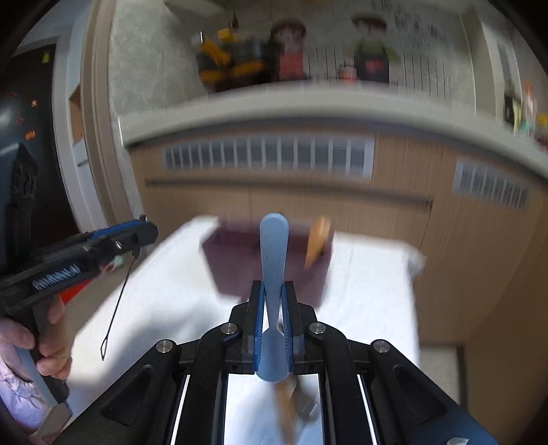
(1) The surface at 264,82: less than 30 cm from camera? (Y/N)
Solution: N.
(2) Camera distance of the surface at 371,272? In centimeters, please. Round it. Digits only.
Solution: 37
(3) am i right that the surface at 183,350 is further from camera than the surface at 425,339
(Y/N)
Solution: N.
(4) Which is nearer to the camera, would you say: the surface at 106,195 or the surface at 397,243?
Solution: surface at 397,243
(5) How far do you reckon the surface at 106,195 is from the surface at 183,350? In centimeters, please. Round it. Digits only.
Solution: 81
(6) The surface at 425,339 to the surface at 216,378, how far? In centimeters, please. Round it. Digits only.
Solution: 83
